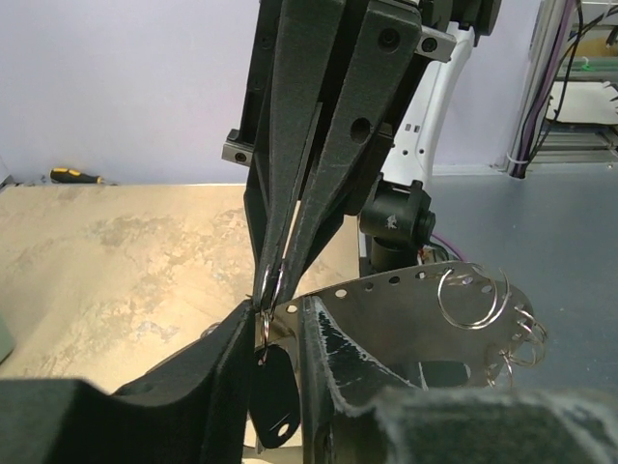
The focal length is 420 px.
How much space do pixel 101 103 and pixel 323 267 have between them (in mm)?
531

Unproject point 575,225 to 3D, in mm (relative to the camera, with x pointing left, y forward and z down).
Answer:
(-417, 649, -10)

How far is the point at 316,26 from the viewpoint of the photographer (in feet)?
0.478

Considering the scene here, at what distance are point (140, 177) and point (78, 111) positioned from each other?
168 mm

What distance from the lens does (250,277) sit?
59.9 centimetres

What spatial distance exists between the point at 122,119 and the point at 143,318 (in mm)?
436

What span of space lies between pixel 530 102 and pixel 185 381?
30.12 inches

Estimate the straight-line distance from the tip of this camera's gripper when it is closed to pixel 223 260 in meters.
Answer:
0.499

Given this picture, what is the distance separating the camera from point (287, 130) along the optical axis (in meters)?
0.154

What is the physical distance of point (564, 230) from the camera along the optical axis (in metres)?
0.641

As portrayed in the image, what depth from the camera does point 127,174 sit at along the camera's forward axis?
2.866 feet

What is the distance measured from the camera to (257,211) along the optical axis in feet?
0.638

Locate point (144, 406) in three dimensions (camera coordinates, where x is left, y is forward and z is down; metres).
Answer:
(0.016, 0.040, 0.017)

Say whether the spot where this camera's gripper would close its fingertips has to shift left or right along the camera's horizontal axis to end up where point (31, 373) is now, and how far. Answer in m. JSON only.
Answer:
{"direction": "left", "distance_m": 0.327}

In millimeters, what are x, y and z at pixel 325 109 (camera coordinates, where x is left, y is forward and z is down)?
(-6, 157, -46)

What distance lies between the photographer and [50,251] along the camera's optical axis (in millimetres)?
667

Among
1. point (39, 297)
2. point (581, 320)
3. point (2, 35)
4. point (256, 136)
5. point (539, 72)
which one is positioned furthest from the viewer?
point (2, 35)

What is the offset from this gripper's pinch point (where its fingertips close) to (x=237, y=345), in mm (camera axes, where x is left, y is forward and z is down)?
(8, -44, 3)

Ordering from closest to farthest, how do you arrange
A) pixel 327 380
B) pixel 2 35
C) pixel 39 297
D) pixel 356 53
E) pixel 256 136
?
1. pixel 327 380
2. pixel 356 53
3. pixel 256 136
4. pixel 39 297
5. pixel 2 35

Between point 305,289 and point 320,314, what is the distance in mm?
450

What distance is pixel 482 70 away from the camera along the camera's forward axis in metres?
0.688

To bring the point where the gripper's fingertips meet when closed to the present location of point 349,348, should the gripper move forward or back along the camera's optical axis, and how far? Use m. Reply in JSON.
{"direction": "back", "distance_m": 0.048}

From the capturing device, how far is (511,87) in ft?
2.308

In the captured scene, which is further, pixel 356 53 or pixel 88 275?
pixel 88 275

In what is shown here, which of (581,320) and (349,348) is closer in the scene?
(349,348)

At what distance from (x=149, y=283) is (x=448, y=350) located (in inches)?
20.85
